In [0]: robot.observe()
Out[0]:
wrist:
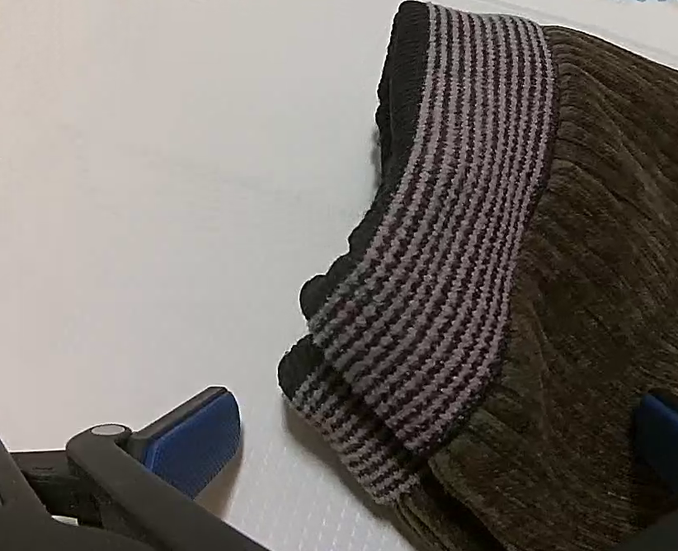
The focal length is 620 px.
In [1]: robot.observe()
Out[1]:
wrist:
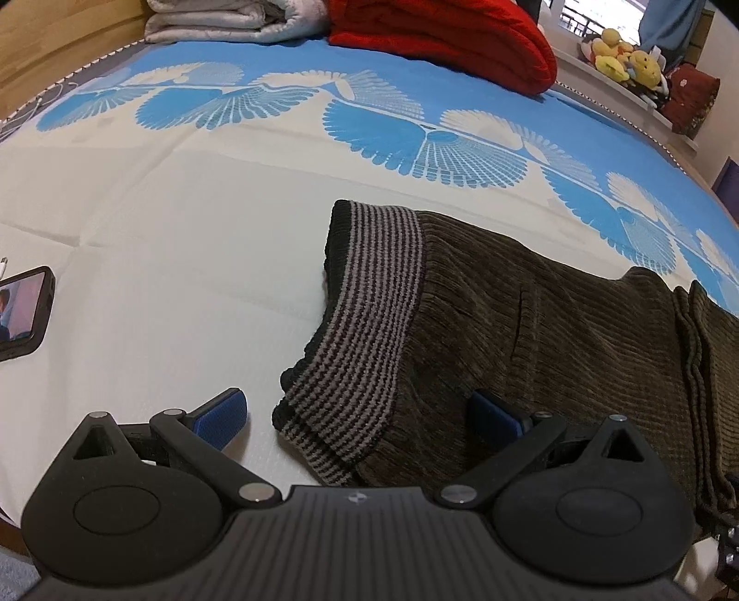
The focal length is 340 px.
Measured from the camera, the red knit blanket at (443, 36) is 24 inches away.
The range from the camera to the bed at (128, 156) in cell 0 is 9 inches.
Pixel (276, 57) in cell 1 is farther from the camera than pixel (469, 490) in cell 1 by 20 inches.
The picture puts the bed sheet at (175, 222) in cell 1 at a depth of 9 inches.
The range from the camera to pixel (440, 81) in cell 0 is 6 inches.
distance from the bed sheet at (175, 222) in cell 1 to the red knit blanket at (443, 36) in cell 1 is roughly 30 inches
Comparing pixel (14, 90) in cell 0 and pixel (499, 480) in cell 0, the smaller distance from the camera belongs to pixel (499, 480) in cell 0.
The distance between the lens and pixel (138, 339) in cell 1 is 7 inches.
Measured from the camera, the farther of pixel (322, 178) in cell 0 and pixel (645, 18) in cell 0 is pixel (645, 18) in cell 0.
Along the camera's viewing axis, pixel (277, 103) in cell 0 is 9 inches out.
